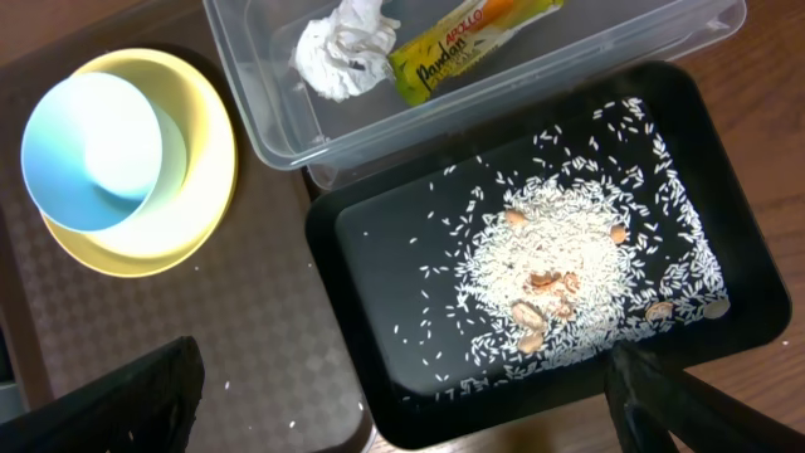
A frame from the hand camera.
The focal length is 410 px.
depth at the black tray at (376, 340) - 31.6 centimeters
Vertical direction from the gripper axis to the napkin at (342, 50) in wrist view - up
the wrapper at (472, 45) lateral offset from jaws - 5.0 centimeters to the right
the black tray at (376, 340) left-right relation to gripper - left
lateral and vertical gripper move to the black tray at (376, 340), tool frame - 1.8 centimeters to the left; 14.2 centimeters down
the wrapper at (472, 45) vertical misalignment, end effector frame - 6.7 centimeters up
